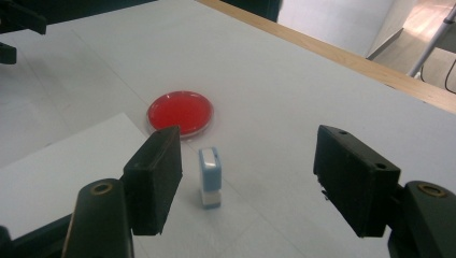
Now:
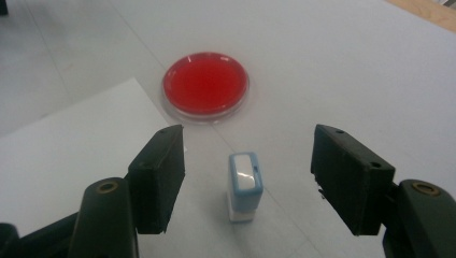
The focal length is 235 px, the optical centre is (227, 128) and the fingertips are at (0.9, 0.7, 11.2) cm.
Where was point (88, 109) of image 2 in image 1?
[86, 137]
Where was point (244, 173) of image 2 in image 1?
[209, 163]
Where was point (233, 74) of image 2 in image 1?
[201, 105]
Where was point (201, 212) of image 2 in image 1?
[181, 202]
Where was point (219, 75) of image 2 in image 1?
[191, 106]
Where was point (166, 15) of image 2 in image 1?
[146, 65]
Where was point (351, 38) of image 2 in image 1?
[288, 76]
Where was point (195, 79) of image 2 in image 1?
[172, 110]
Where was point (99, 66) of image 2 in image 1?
[93, 105]
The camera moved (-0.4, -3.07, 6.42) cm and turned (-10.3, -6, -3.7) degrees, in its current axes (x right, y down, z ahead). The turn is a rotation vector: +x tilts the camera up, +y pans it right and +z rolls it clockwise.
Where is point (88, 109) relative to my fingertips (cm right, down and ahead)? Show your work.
Match in image 1: (86, 137)
Lens distortion: small
With the camera's turn undone = (86, 137) rotated by (10.3, 6, 3.7) degrees = (117, 87)
Parallax in x = 117 - 88 = 29 px
Pixels from centre = 117 - 227 = -110 px
Depth = (focal length * move right - pixels from centre * move ahead) / parallax = (235 * (-0.4) - (-110) * 6.42) / 29 = (-94 - (-706.2)) / 29 = 612.2 / 29 = 21.1 cm
Right of the camera ~ -12.6 cm
Down from the camera ~ -1.8 cm
From the fingertips = (right, down, depth) - fingertips = (-12.6, -1.8, 21.1) - (0.9, 0.7, 11.2) = (-13.5, -2.5, 9.9) cm
Between the fingers? no
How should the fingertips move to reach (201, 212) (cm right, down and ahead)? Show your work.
Match in image 1: (181, 202)
Lens distortion: small
With the camera's turn undone = (181, 202) rotated by (10.3, 6, 3.7) degrees = (204, 155)
Parallax in y = 155 - 212 = -57 px
Pixels from centre = 155 - 128 = 27 px
Depth = (focal length * move down - pixels from centre * move ahead) / parallax = (235 * (-3.07) - 27 * 6.42) / (-57) = (-721.45 - 173.34) / (-57) = -894.79 / (-57) = 15.7 cm
Right of the camera = (x - centre x) * depth / focal length = (201 - 227) * 15.7 / 235 = -1.7 cm
Down from the camera = (y - centre y) * depth / focal length = (212 - 128) * 15.7 / 235 = 5.6 cm
From the fingertips = (right, down, depth) - fingertips = (-1.7, 5.6, 15.7) - (0.9, 0.7, 11.2) = (-2.6, 4.9, 4.5) cm
Between the fingers? no
